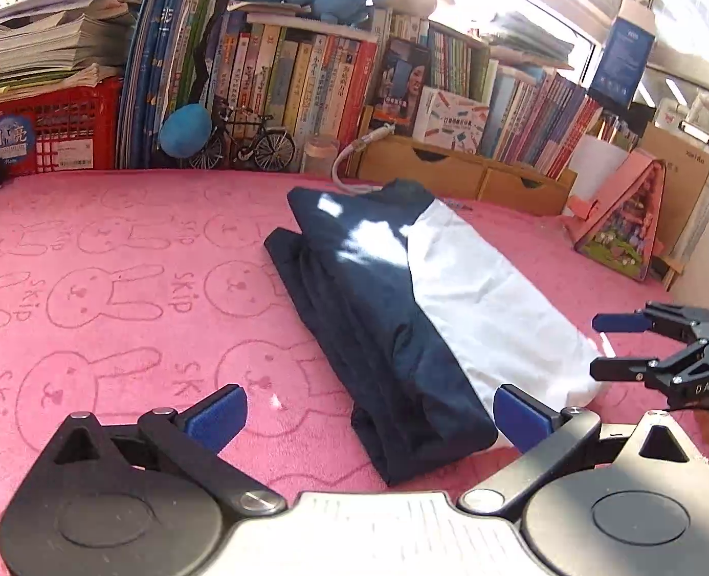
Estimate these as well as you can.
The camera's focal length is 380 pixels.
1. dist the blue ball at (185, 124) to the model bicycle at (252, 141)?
roughly 11.9 cm
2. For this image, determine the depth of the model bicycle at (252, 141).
roughly 53.4 cm
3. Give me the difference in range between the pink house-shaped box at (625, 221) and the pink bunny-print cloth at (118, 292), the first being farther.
roughly 33.0 cm
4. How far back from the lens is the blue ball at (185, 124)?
roughly 43.8 cm
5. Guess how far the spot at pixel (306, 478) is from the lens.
roughly 18.7 cm
